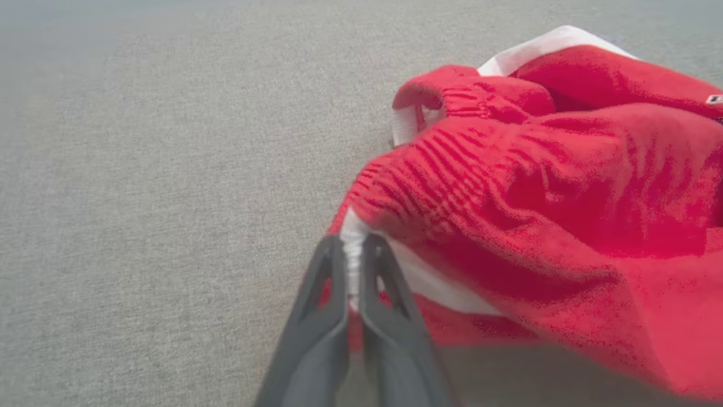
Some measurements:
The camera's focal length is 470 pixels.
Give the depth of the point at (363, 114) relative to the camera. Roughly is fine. 26 cm
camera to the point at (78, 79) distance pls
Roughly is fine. 29 cm
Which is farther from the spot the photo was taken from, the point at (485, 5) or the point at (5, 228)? The point at (485, 5)
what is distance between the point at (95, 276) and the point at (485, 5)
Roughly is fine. 34 cm
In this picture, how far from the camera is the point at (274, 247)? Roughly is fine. 20 cm
